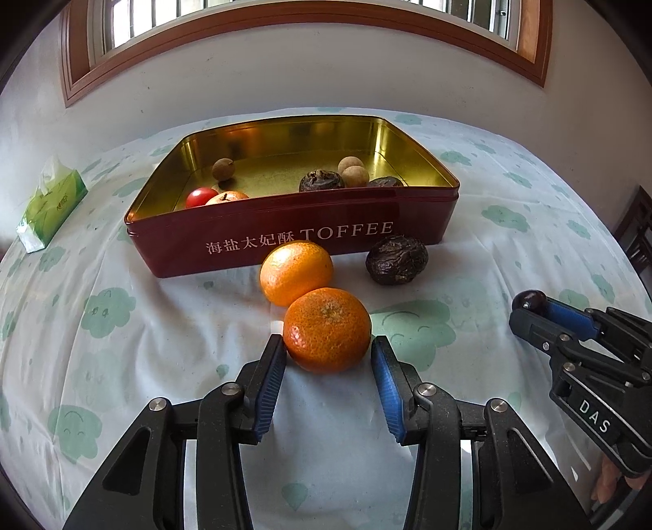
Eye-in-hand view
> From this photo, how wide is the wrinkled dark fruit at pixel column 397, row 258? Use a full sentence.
Measured across, the wrinkled dark fruit at pixel column 397, row 258 comes to 3.8 cm.
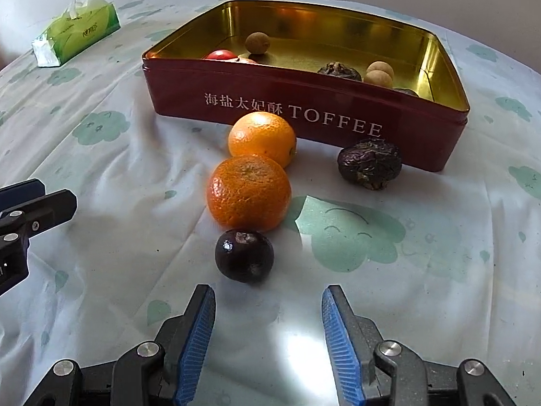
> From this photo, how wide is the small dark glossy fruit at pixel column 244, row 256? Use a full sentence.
Measured across, the small dark glossy fruit at pixel column 244, row 256 comes to 2.6 cm.
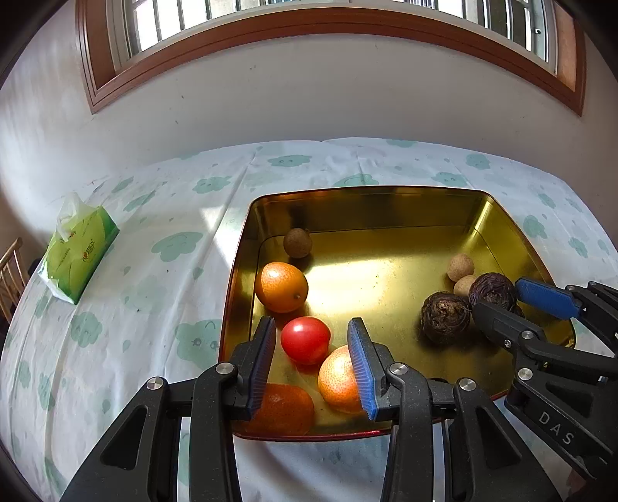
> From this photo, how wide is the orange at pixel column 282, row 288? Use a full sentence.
Measured across, the orange at pixel column 282, row 288 comes to 3.6 cm.
